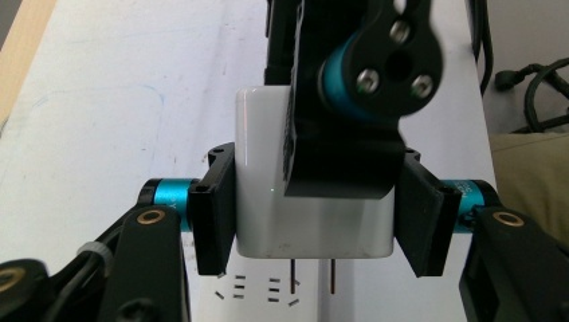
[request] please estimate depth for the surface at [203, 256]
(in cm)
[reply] Approx. 7.8 cm.
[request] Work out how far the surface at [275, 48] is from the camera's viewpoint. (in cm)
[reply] Approx. 11.2 cm.
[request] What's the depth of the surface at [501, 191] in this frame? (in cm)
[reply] Approx. 35.7 cm.
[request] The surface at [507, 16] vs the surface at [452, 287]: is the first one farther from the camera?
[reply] Yes.
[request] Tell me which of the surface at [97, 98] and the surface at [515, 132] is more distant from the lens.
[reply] The surface at [515, 132].
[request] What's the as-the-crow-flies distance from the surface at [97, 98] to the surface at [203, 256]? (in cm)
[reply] Approx. 32.6 cm.
